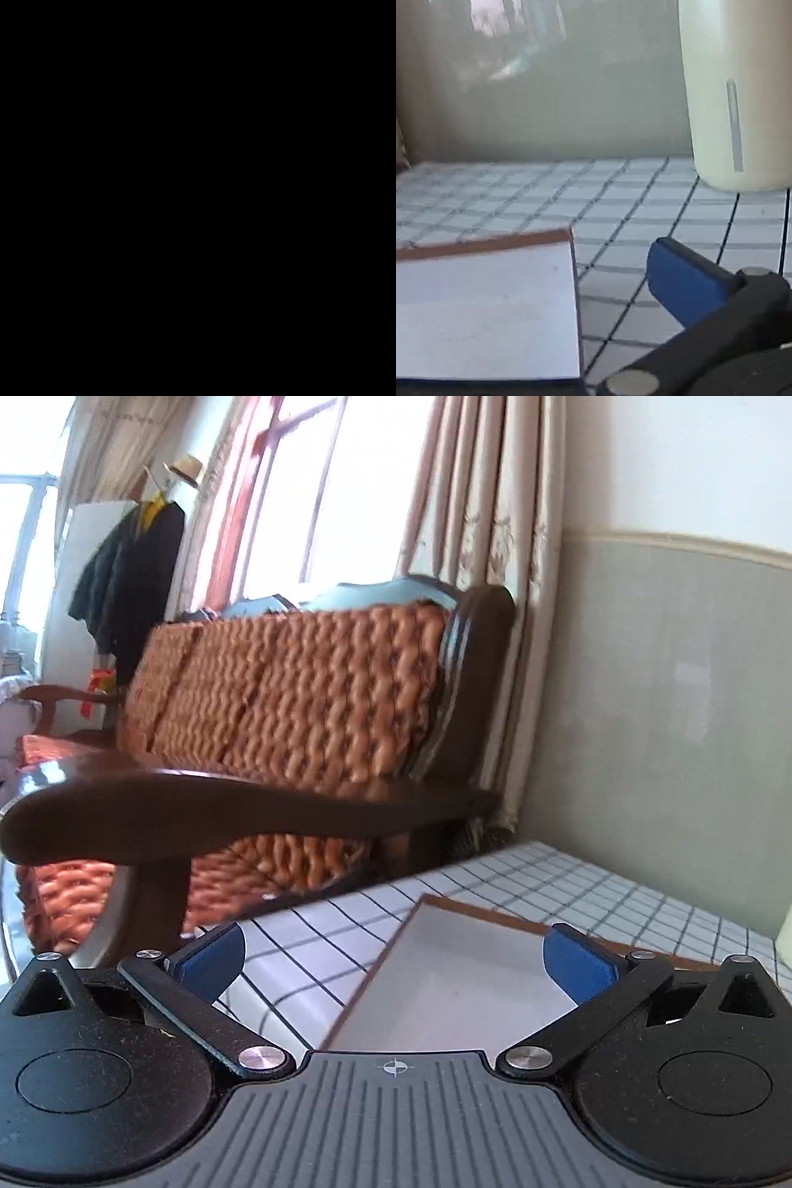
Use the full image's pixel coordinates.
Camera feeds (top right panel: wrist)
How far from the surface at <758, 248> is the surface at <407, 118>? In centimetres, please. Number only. 60.7
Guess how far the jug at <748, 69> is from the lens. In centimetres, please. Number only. 40.6
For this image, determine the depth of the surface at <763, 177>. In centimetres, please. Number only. 43.3
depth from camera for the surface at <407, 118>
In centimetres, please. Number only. 76.6
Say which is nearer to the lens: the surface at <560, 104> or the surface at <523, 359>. surface at <523, 359>
